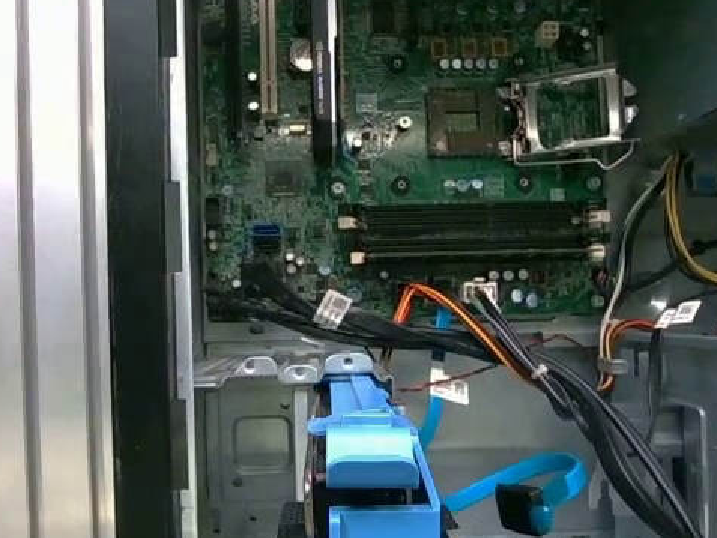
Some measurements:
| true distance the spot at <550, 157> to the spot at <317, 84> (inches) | 6.2 |
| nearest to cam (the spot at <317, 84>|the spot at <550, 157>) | spot at <317, 84> |
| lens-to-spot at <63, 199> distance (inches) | 14.6 |
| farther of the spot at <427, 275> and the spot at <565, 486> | spot at <427, 275> |
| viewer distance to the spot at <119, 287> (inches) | 7.8 |
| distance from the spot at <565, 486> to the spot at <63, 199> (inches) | 13.0 |
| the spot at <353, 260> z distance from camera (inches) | 13.3 |
